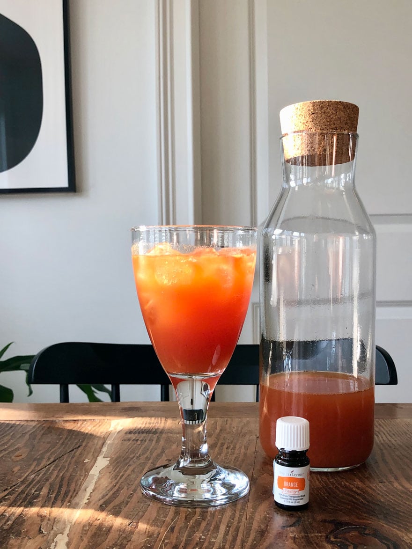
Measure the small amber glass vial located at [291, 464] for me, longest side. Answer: 6.1 cm.
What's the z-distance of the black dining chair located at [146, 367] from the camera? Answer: 95.8 cm.
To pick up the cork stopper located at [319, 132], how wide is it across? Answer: 5.5 cm.
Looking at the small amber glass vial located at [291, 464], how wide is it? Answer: 2.3 cm.
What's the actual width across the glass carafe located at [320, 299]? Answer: 8.4 cm.
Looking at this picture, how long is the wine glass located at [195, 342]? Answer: 19.6 cm.
